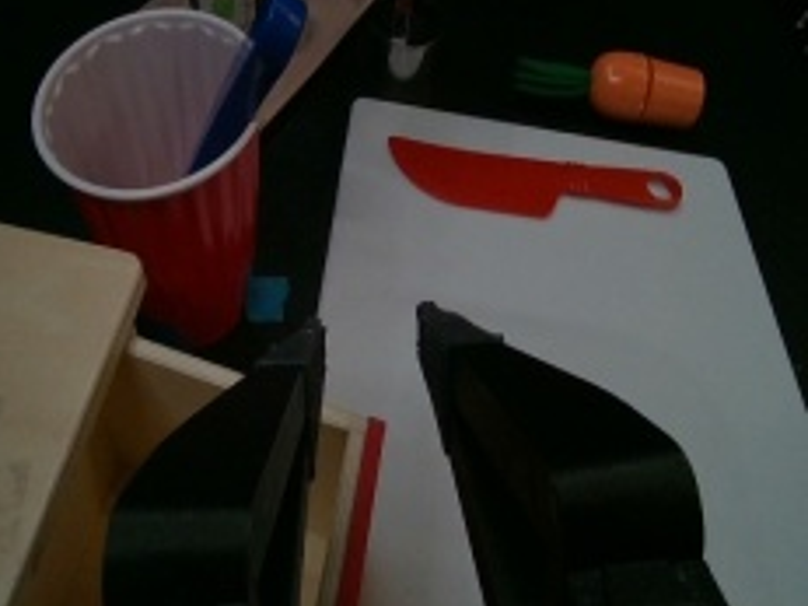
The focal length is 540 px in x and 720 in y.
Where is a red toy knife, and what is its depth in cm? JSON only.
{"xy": [487, 180], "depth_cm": 33.0}
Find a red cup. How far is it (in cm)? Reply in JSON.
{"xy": [124, 117], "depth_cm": 25.5}
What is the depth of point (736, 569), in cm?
22.7
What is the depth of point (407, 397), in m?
0.261
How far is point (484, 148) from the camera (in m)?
0.345
